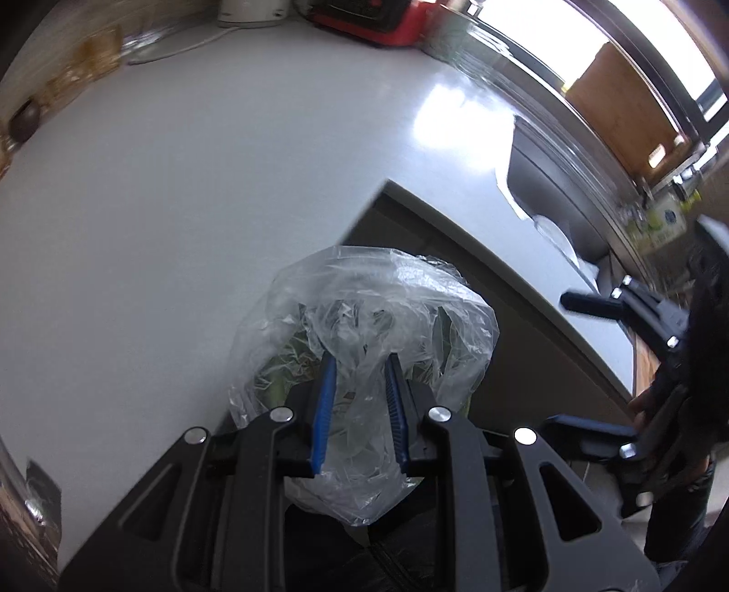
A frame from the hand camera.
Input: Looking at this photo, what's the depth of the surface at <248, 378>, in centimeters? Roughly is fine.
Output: About 13 centimeters.
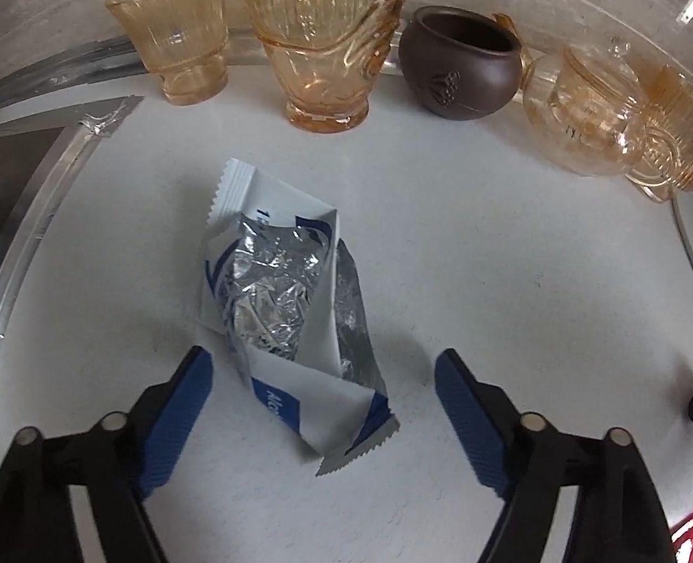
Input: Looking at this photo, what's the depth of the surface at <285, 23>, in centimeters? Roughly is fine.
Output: About 12 centimeters.
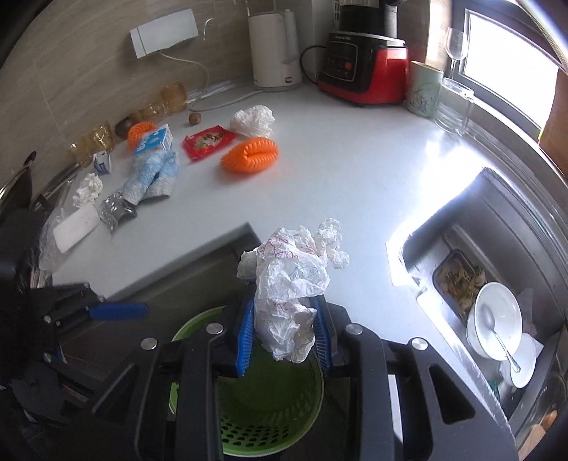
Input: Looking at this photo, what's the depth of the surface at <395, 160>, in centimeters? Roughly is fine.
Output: About 30 centimeters.
